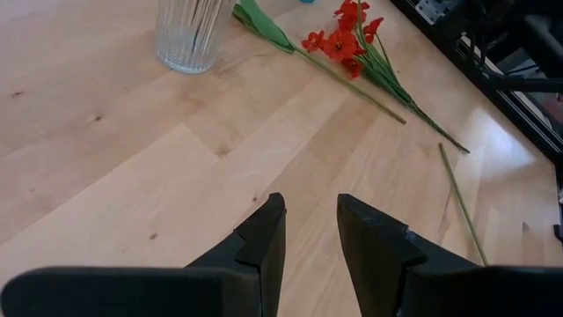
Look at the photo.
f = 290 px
Prompt: If this photo were flipped top-to-bottom, which side of the green stem near (442, 151) would the leaf near (266, 27) be on: left or right?
Response: left

Prompt: To measure how far the green stem near (442, 151) is from the gripper, holding the tape's zero end at the gripper, which way would the tape run as seen from the camera, right or left?
Response: right

